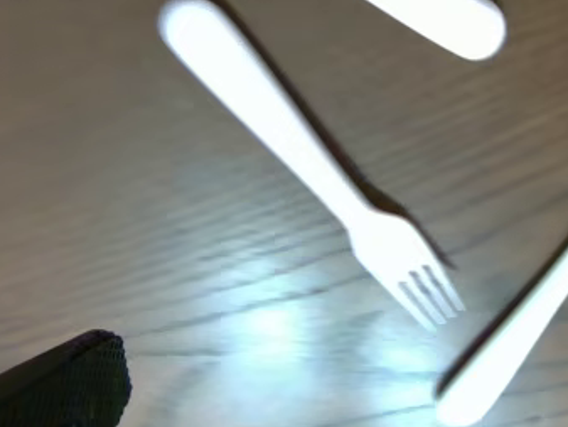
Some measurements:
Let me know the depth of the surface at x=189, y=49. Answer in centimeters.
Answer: 20.5 cm
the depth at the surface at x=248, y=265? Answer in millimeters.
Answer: 238 mm
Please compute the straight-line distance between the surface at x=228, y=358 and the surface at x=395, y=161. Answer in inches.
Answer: 4.6 in
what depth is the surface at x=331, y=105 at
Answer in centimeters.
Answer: 20.9 cm
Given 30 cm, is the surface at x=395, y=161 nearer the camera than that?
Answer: yes
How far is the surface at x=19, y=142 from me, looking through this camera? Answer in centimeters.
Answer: 23.0 cm
